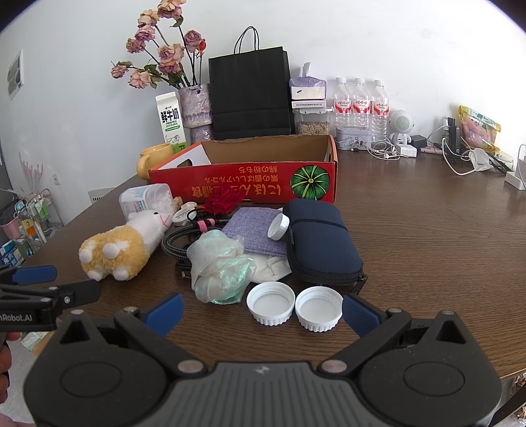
(1) To get the yellow plush toy over to the navy pouch, would it have to go right or left in the image?
Solution: Right.
(2) to bring the plastic bag at [222, 272] to the red cardboard box at [274, 169], closer to camera or farther from camera?
Solution: Farther.
(3) To get to the navy pouch, does the red cardboard box at [274, 169] need to travel up or down in the frame?
Solution: Down.
(4) Up or down in the image: which way must the red cardboard box at [274, 169] move to reach the plastic bag at [222, 272]?
Solution: Down.
(5) If the robot picked up the red cardboard box at [274, 169] and carried it over to the yellow plush toy, would it move up or down in the image?
Solution: Down.
(6) Seen from the wrist camera, is moving the plastic bag at [222, 272] toward the navy pouch a move to the right or to the left?
Solution: Right.
(7) Quick check: is the plastic bag at [222, 272] more than 2 cm wide?
Solution: Yes.
(8) Moving the red cardboard box at [274, 169] toward the yellow plush toy: is that a move to the left or to the right in this view?
Solution: Left.
